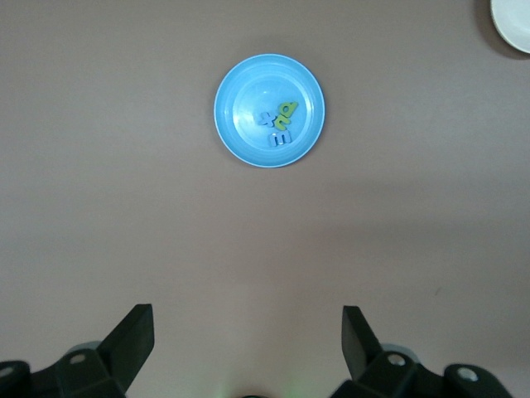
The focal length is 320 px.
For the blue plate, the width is 198 millimeters.
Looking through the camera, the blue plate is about 591 millimeters away.
